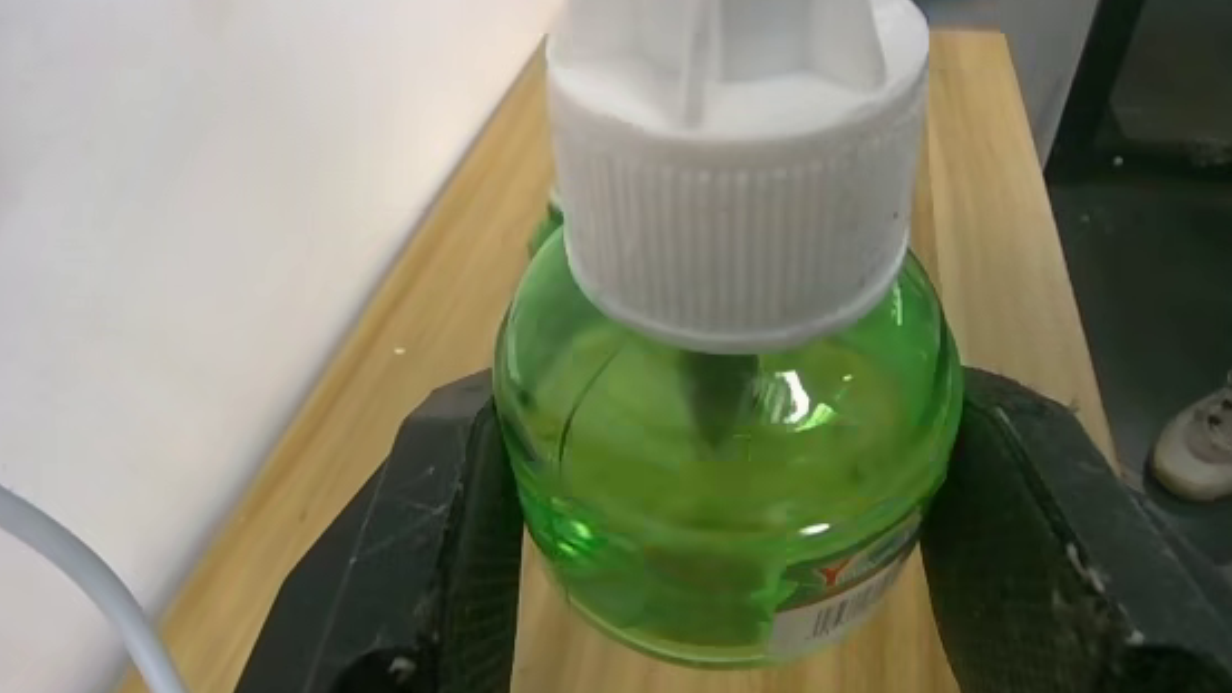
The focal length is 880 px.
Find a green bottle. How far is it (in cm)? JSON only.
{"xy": [729, 373], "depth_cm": 6.6}
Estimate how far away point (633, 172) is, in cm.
5.6
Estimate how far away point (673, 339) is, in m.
0.06
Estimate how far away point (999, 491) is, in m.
0.07
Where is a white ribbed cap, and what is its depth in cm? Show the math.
Pixel: (740, 41)
Endpoints: (549, 67), (925, 67)
Size in the image = 925 − 549 = 376 px
Real size ≈ 2.4 cm
Distance = focal length × real size ÷ size in the image = 880 × 2.4 ÷ 376 = 5.6 cm
